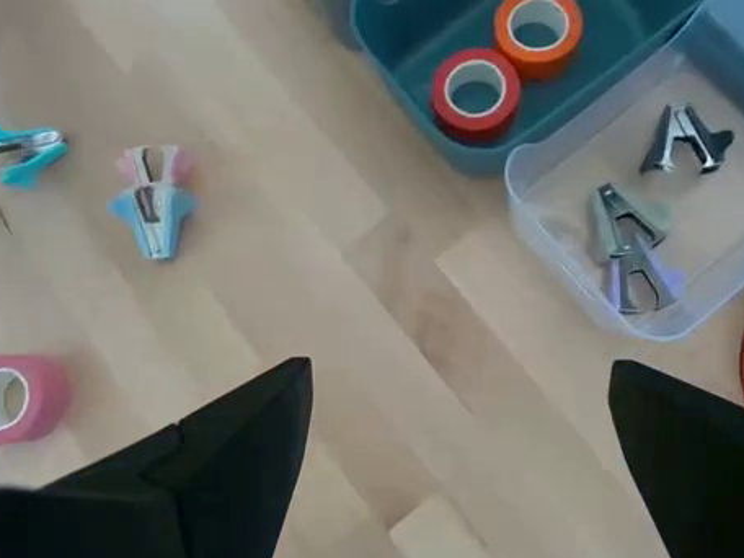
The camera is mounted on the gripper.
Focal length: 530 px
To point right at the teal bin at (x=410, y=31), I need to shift 0.6 inches left and 3.9 inches up.
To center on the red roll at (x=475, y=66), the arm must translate right.
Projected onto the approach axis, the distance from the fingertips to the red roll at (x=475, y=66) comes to 12.2 inches.
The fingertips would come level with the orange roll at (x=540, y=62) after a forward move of 12.0 inches.
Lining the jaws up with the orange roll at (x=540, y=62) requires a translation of 3.0 inches right and 3.0 inches up.
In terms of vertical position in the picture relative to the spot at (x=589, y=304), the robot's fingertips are further down.
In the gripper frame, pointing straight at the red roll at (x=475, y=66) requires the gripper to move up.
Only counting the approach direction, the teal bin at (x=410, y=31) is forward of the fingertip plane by 13.1 inches.
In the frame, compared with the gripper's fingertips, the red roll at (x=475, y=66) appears higher.
